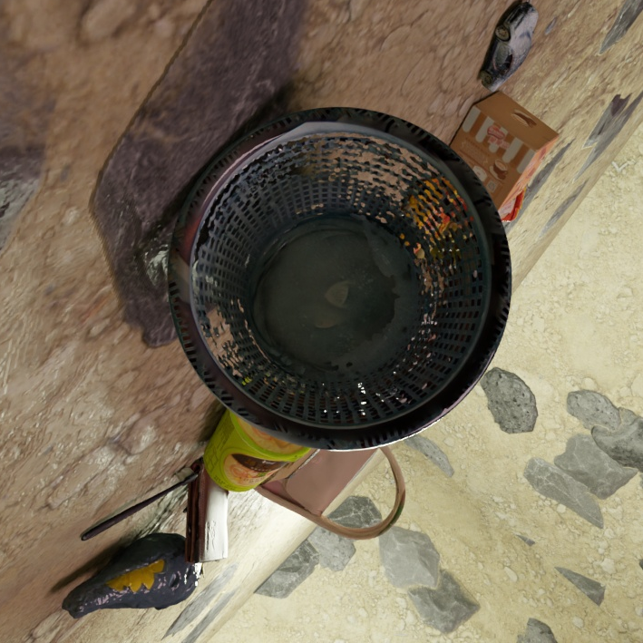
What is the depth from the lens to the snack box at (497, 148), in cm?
99.5
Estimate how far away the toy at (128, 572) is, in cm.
107.9
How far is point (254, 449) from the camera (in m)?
0.929
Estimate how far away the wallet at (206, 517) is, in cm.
106.5
